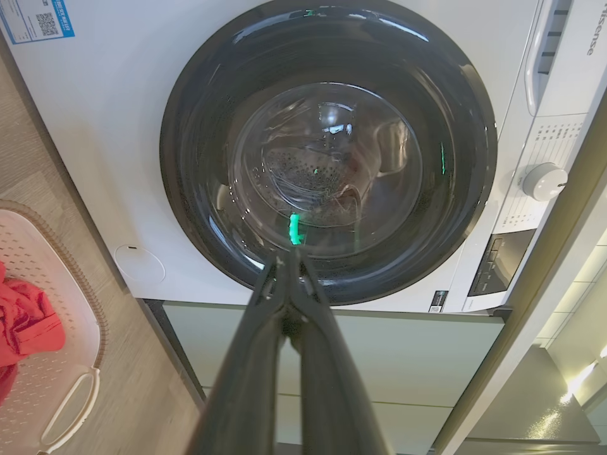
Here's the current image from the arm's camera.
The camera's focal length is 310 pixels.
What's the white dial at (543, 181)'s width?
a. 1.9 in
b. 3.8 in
a.
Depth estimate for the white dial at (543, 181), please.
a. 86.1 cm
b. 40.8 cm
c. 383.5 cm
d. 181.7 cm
b.
